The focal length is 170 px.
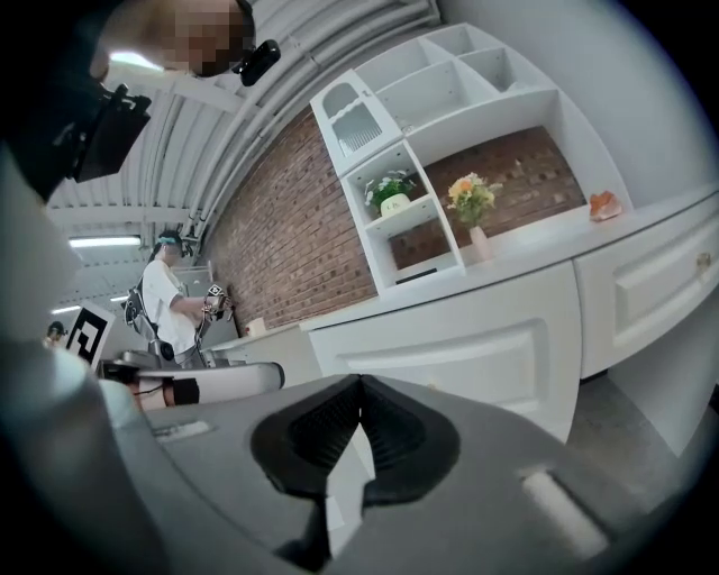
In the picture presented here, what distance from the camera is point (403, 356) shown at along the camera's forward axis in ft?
0.68

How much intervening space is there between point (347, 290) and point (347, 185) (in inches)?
23.75

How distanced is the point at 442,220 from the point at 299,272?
104.5 cm

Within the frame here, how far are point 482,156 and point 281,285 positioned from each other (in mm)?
1599

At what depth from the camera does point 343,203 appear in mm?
997

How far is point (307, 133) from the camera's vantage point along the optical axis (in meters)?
1.09

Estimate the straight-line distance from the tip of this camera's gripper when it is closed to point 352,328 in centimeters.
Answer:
12.8

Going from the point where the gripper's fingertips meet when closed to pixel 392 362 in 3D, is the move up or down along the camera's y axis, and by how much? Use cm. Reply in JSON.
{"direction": "down", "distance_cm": 4.9}

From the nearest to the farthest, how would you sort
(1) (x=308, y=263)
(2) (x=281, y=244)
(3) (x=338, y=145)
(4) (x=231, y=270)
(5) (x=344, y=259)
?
1. (3) (x=338, y=145)
2. (5) (x=344, y=259)
3. (1) (x=308, y=263)
4. (2) (x=281, y=244)
5. (4) (x=231, y=270)

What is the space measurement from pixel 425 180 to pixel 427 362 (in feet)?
1.74

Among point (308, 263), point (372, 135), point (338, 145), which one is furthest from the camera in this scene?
point (308, 263)

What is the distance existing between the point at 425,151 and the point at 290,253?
3.670 feet

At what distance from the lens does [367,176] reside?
63.6cm

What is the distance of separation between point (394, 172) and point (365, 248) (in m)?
0.31

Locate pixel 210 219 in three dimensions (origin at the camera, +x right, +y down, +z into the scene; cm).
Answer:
(-242.8, -110.0, 211.1)

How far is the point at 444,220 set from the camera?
46.4 cm

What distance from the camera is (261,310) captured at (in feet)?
5.16

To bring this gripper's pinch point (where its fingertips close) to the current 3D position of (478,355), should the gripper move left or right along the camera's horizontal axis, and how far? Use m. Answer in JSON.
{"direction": "right", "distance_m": 0.137}

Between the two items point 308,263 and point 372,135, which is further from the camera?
point 308,263

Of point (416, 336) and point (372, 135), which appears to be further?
point (372, 135)

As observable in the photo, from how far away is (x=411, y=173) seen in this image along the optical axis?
2.257 ft

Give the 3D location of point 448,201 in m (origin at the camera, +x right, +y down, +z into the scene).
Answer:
(0.422, -0.410, 0.706)

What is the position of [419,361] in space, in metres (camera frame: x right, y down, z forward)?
(0.074, 0.092, 0.195)

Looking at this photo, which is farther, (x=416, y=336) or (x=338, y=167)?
(x=338, y=167)

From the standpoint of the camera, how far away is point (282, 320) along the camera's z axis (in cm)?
140.3

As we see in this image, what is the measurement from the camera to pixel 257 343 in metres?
0.72

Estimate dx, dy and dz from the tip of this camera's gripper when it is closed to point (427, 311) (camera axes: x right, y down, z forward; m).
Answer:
(0.082, -0.026, 0.074)
